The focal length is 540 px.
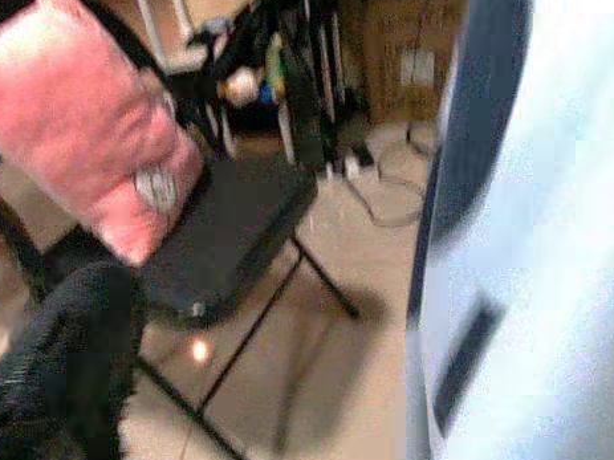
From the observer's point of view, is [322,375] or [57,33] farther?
[322,375]

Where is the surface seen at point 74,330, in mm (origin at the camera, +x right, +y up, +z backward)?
(-33, -14, -73)

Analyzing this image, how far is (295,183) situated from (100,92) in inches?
13.07

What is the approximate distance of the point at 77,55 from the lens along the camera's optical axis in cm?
74.1

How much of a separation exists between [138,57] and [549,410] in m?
0.936

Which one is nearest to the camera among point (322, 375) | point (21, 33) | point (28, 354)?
point (28, 354)

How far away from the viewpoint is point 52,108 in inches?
27.93

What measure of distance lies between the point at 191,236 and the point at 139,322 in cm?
74.6

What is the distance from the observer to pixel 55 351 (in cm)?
6.9

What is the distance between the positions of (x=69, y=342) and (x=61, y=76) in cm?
75.6

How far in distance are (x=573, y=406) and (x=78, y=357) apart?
67 millimetres

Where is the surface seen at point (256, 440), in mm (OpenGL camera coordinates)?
(-89, -373, -925)

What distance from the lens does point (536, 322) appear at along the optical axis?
2.98 inches

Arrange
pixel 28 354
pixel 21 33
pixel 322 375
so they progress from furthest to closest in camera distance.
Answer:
pixel 322 375
pixel 21 33
pixel 28 354

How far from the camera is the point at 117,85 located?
0.776 m

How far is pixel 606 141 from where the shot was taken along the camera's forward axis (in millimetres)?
74

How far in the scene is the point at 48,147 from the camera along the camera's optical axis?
712 mm

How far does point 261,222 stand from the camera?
818 millimetres

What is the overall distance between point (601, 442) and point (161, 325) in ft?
2.363

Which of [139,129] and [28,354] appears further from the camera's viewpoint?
[139,129]

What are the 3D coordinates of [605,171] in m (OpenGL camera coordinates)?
(0.040, 0.008, -0.072)

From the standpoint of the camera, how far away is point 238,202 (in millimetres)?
873
